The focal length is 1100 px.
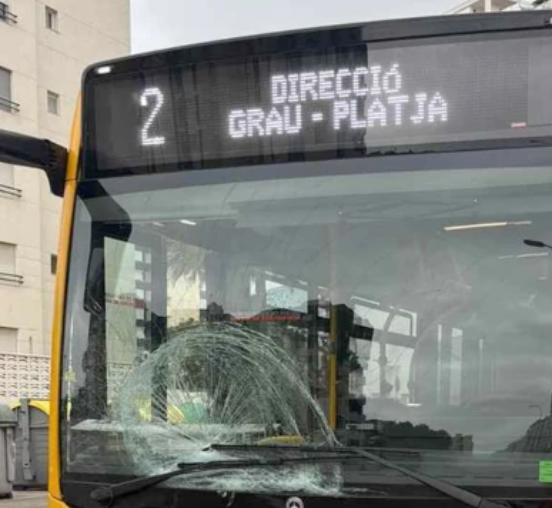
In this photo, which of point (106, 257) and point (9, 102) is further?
point (9, 102)

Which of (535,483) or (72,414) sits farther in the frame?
(72,414)

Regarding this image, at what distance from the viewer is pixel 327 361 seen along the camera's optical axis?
4406 mm

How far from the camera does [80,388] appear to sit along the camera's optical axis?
16.1 ft

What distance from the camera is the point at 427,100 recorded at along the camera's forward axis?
4.53 m

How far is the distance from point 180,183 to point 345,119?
793 millimetres

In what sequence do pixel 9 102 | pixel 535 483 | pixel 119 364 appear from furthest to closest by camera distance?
pixel 9 102
pixel 119 364
pixel 535 483

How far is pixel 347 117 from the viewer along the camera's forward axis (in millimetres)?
4651

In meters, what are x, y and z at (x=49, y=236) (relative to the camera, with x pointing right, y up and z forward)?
(-7.16, 0.56, 35.62)

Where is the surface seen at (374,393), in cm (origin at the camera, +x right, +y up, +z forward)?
(39, -55, 431)

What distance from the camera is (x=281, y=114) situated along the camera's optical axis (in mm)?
4763

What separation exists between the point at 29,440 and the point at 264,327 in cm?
1755

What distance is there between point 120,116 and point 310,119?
0.95 metres

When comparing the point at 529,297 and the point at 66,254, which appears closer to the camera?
the point at 529,297

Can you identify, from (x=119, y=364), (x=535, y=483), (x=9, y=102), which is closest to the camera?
(x=535, y=483)

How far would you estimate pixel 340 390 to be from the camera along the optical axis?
437cm

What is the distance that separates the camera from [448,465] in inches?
162

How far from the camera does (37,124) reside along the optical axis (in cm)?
3571

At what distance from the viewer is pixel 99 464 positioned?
4771 millimetres

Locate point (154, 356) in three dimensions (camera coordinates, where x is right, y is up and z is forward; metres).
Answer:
(-0.52, -0.44, 4.78)

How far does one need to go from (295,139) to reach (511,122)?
0.93 m

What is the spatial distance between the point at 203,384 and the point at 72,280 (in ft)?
2.78

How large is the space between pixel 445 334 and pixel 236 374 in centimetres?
90
